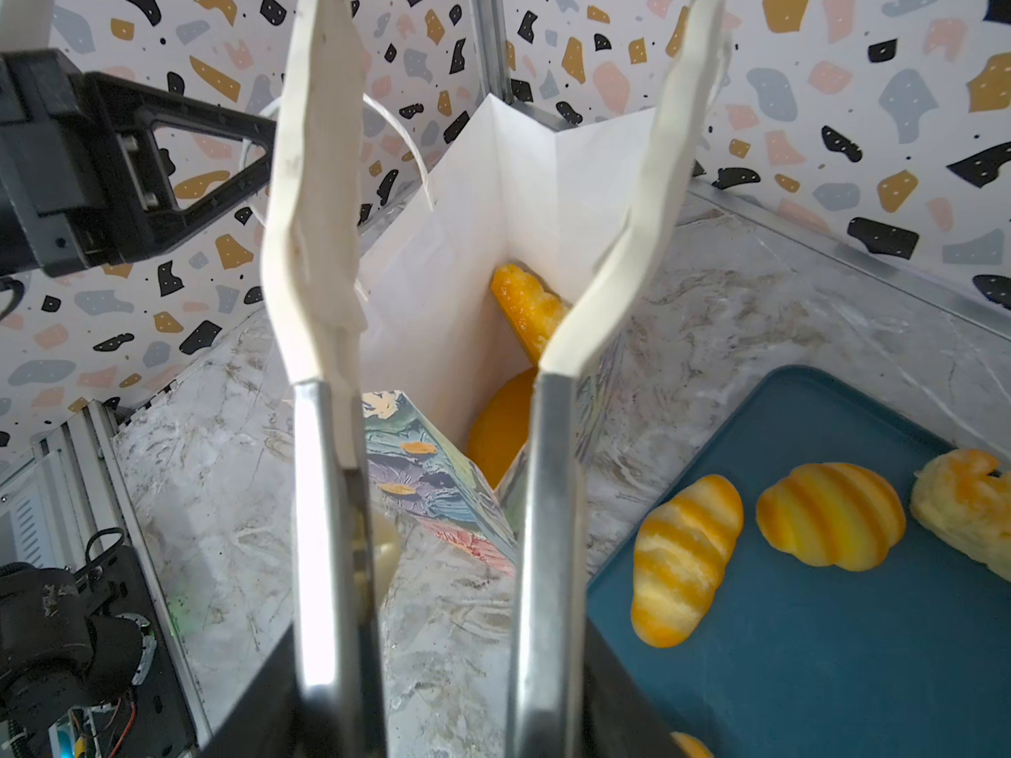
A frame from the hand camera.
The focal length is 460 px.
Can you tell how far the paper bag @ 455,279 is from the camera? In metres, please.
The depth is 0.299 m.
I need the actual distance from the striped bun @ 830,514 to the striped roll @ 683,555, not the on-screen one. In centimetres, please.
Roughly 10.1 cm in a straight line.
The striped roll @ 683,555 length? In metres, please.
It comes to about 0.128 m.
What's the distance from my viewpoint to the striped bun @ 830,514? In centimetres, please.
Close to 31.9 cm.
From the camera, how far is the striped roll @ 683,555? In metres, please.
0.335 m from the camera.
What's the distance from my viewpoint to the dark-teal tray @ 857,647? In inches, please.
Close to 12.3 in.
